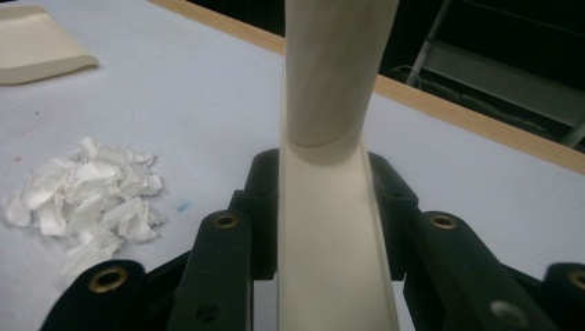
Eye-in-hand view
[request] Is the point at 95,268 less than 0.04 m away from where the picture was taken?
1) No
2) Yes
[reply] 1
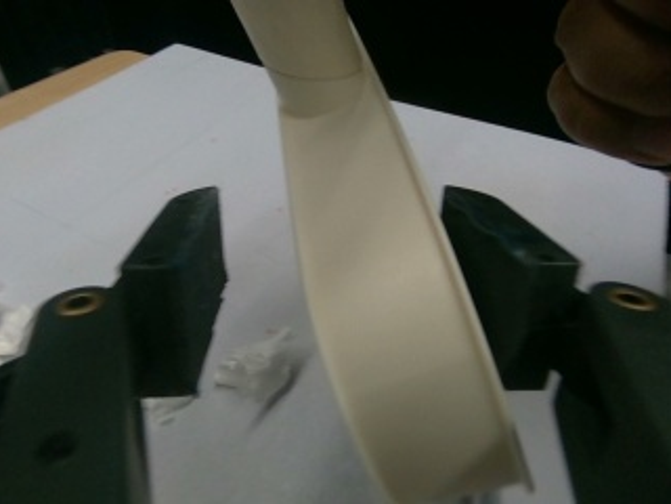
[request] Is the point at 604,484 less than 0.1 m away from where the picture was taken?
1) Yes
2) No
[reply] 1
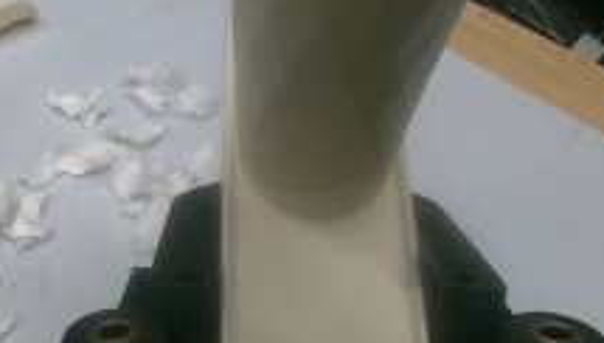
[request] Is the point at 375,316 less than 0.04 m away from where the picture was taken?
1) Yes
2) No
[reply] 2
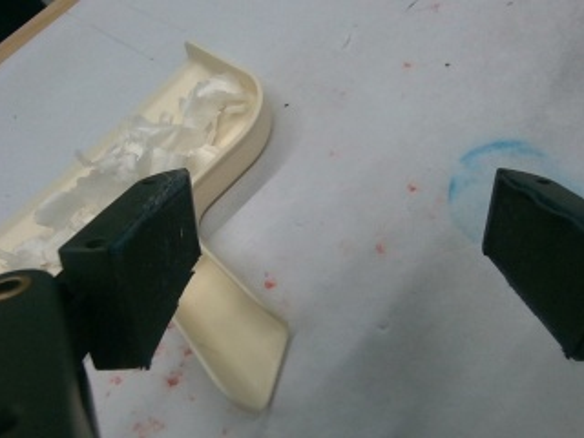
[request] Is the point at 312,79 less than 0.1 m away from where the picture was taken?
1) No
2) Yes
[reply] 1
